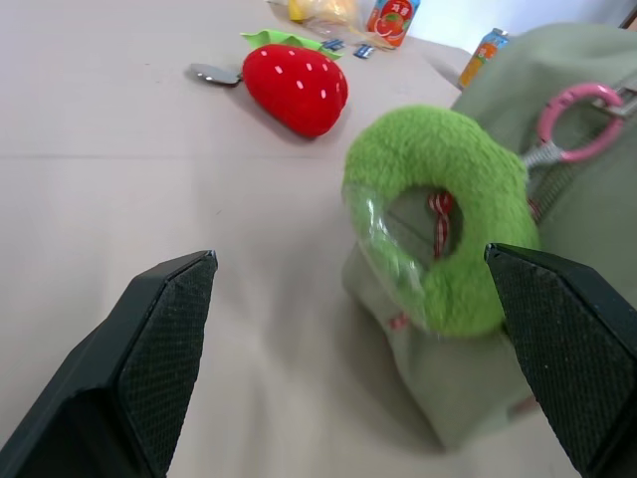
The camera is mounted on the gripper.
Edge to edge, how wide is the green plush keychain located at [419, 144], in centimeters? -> 5.6 cm.
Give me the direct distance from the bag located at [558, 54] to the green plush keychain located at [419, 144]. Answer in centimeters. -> 5.9 cm.
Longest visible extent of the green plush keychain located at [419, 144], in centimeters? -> 8.2 cm.
